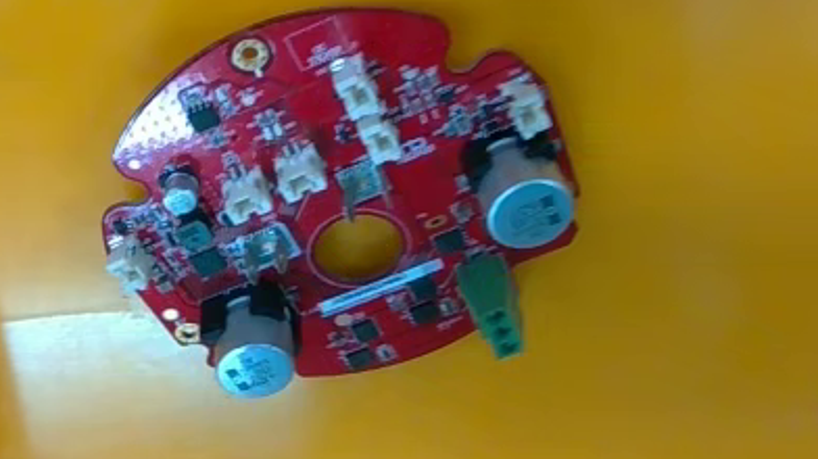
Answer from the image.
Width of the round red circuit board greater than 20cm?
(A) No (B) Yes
A
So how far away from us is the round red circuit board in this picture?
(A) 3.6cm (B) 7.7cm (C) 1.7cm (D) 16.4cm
D
